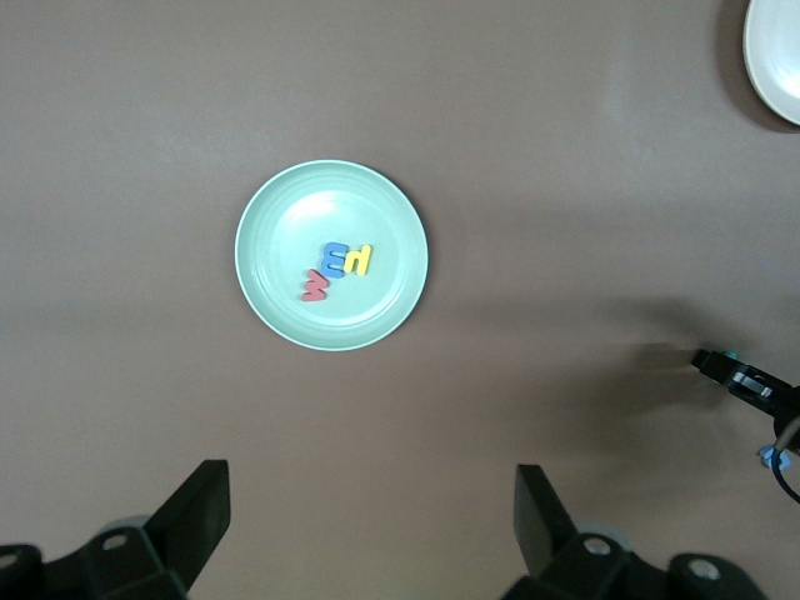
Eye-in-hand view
[INFO] three-part fingertip move to the green plate located at column 363, row 290: Left 0.035 meters; up 0.046 meters; forward 0.371 meters
